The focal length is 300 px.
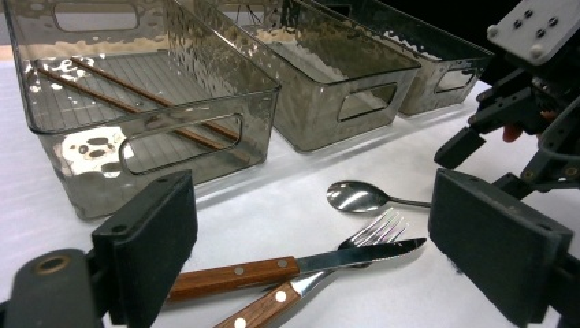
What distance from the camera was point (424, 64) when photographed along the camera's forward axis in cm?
33.8

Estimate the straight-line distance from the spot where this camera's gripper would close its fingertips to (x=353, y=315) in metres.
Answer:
0.114

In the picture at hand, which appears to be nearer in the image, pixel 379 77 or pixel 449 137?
pixel 379 77

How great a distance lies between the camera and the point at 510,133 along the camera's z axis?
256mm

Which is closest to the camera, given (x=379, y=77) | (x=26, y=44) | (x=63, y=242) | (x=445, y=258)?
(x=63, y=242)

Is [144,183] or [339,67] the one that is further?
[339,67]

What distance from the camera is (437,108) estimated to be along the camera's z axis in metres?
0.417

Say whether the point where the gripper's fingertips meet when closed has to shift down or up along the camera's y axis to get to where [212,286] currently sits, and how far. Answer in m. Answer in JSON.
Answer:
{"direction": "down", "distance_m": 0.063}

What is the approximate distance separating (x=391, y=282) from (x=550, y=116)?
0.174 m

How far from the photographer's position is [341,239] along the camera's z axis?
8.73 inches

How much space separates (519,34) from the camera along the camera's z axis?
0.610 feet

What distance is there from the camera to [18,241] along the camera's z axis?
178mm

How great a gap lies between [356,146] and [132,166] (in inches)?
8.44

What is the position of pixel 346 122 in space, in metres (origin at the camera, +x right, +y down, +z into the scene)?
(0.059, -0.041, 0.298)

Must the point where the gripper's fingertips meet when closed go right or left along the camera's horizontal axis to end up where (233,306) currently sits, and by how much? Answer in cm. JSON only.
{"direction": "left", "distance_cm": 4.3}

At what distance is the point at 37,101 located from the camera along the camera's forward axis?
0.905 feet

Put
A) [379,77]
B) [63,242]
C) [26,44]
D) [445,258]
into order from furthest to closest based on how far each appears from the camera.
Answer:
[26,44] → [379,77] → [445,258] → [63,242]

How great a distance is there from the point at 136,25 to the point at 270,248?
0.336 meters

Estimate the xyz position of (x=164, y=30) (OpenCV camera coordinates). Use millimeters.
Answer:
(-163, -175, 388)

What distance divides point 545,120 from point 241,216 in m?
0.246

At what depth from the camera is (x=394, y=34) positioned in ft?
1.731

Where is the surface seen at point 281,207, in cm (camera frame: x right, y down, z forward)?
(-0.6, 3.5, 23.6)

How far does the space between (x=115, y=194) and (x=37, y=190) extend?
0.066 metres

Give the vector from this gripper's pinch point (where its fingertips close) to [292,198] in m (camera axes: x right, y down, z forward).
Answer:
(-0.008, 0.022, 0.132)

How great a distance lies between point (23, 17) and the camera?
1.018 ft

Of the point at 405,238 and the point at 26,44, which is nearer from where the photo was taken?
the point at 405,238
